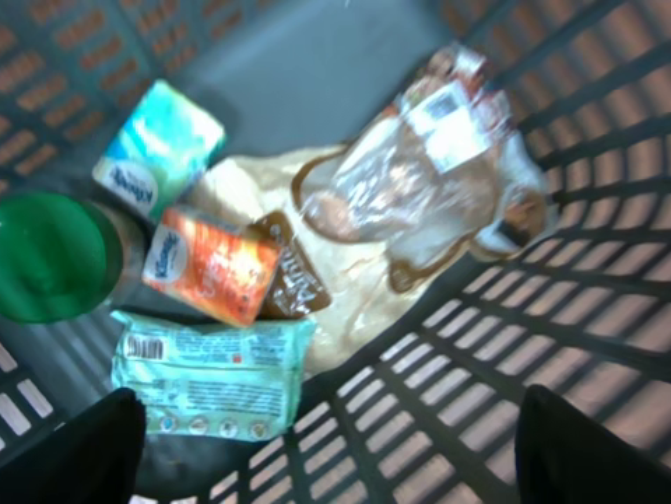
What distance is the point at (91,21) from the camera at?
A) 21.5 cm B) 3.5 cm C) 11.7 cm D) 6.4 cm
A

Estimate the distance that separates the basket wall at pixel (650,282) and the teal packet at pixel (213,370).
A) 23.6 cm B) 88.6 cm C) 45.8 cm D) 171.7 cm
A

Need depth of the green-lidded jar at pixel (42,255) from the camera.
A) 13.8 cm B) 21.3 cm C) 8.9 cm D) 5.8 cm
B

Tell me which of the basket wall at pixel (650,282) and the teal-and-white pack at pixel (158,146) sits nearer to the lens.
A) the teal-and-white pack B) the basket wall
B

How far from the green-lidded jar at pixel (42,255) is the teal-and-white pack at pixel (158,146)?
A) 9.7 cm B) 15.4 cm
A

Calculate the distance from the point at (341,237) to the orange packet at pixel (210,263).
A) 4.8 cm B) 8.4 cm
B

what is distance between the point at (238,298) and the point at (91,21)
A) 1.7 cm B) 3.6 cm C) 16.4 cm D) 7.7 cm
C

